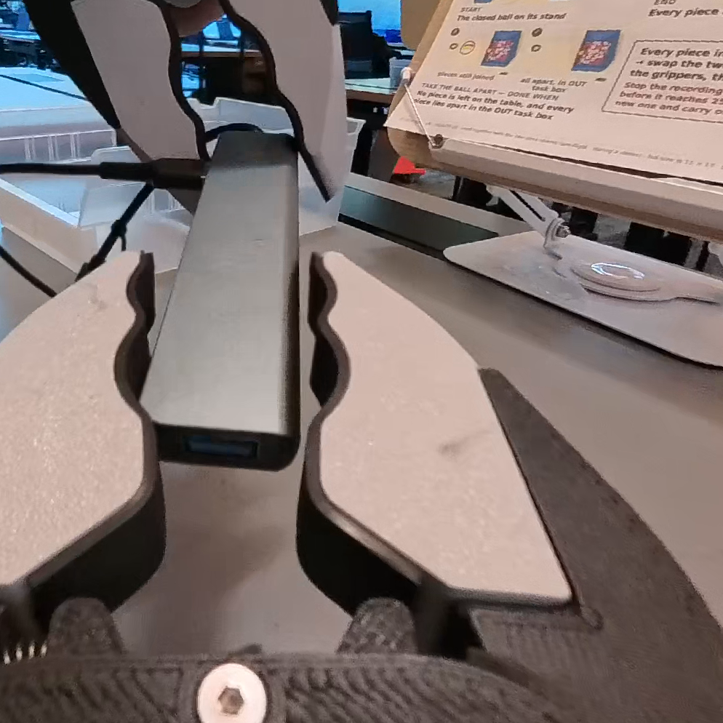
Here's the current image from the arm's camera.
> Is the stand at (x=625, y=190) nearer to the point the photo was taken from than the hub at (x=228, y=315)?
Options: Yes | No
No
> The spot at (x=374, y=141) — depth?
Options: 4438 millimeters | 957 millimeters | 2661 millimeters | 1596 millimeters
2661 millimeters
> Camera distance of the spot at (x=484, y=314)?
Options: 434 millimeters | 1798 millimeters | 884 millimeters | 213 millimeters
434 millimeters
